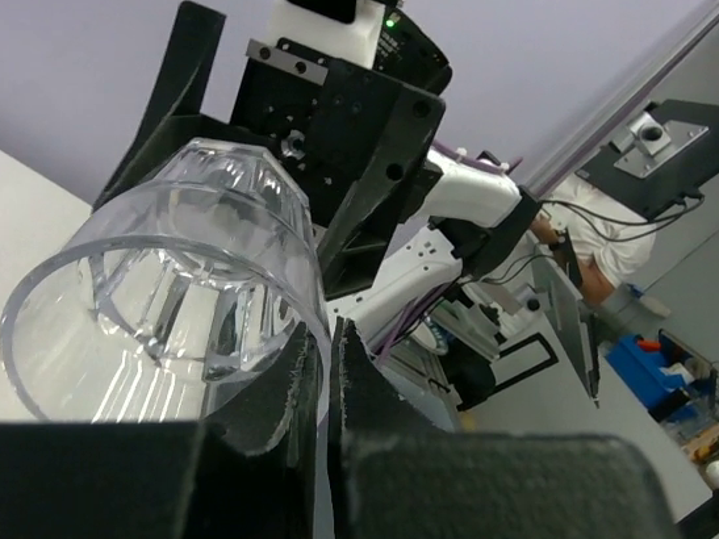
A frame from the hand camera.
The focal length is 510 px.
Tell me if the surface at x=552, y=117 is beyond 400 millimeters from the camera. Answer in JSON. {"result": true}
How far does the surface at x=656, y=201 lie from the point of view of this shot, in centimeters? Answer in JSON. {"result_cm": 78.2}
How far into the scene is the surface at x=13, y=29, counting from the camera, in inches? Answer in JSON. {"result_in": 26.0}
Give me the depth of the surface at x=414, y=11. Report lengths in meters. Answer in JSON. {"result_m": 0.706}
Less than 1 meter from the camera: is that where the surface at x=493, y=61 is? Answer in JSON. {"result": true}
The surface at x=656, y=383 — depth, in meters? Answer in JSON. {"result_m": 2.427}
